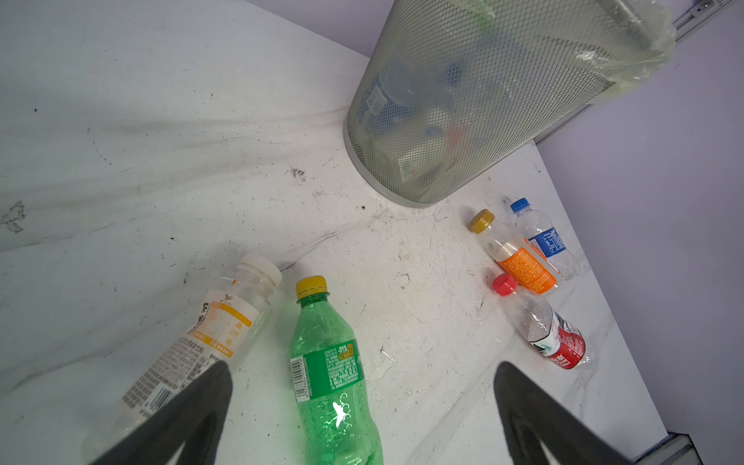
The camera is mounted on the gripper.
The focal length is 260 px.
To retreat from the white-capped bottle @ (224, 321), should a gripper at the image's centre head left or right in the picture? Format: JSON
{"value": "right"}

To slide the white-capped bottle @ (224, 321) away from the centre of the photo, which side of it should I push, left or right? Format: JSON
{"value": "right"}

